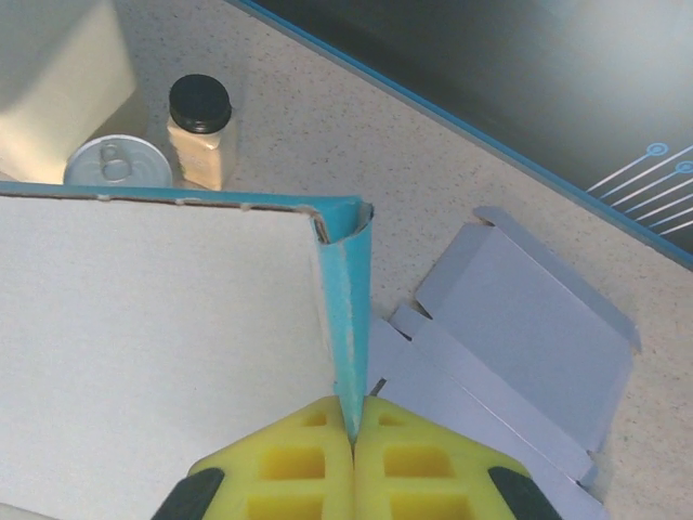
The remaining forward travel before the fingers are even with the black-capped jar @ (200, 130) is 24.8 centimeters.
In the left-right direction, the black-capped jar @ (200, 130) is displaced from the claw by 10.9 centimeters left.
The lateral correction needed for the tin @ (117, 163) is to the left.
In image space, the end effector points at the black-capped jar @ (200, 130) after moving up.
